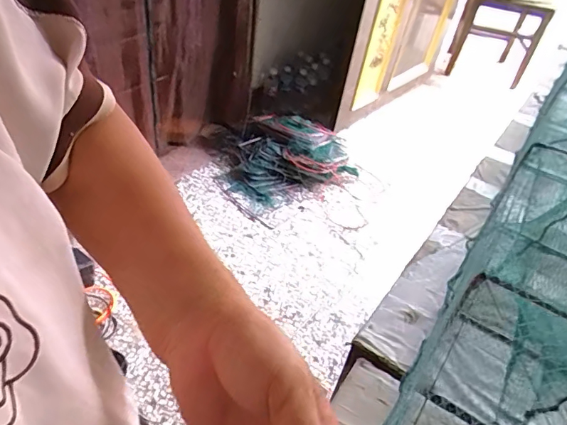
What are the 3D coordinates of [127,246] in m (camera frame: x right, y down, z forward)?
(-0.093, 0.021, 0.272)

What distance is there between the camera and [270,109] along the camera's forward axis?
2202mm

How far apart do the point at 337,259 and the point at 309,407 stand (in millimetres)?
1439

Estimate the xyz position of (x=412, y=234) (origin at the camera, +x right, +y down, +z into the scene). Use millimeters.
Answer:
(527, 88, 1922)

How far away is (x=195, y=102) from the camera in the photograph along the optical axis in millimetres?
1793

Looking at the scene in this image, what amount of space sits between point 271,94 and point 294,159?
45.8 cm

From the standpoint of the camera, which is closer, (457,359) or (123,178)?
(123,178)

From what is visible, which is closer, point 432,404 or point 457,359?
point 432,404

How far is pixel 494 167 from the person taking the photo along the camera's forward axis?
3.063ft

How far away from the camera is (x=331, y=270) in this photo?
1.59 m

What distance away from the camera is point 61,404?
0.19 metres

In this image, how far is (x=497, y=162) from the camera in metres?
0.94

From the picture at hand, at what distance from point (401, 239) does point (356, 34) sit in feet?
2.79

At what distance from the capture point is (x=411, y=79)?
8.100 feet

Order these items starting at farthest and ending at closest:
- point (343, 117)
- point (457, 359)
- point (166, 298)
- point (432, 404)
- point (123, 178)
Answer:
point (343, 117)
point (457, 359)
point (432, 404)
point (123, 178)
point (166, 298)

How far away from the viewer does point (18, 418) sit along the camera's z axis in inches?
6.60

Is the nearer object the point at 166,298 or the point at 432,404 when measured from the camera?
the point at 166,298

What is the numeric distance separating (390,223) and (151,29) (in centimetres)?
114.9

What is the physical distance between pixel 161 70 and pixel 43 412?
1525mm

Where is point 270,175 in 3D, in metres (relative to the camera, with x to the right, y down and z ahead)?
(-0.051, -0.146, 1.802)

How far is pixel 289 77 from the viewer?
2.07 m

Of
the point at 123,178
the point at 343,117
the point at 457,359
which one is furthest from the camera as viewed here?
the point at 343,117

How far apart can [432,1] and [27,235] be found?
261.9cm
